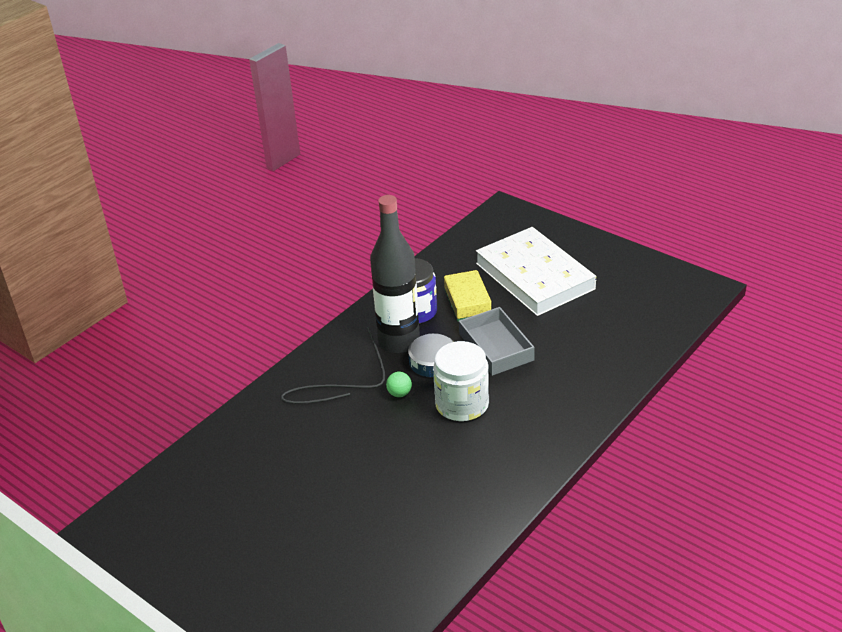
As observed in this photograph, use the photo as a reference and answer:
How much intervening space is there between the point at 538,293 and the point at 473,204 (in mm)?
1983

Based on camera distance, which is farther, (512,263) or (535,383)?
(512,263)

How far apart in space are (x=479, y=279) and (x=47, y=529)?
98.9cm

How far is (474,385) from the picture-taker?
1.824 meters

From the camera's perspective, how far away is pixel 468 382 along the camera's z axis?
71.52 inches

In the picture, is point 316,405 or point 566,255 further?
point 566,255

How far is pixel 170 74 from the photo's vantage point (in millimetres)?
4934

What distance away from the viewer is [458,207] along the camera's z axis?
4.018 m

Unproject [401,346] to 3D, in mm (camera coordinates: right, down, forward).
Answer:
(-36, 54, 2006)

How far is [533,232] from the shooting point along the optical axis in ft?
7.307

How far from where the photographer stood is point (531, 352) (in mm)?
1968

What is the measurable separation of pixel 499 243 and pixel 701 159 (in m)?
2.213

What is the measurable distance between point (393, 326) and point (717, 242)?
82.51 inches

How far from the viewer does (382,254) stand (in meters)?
1.896

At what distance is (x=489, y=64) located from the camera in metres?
4.611

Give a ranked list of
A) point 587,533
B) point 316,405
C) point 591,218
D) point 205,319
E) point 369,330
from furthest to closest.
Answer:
point 591,218 → point 205,319 → point 587,533 → point 369,330 → point 316,405

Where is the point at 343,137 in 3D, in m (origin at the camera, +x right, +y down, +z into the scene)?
(-0.305, -0.703, 4.441)
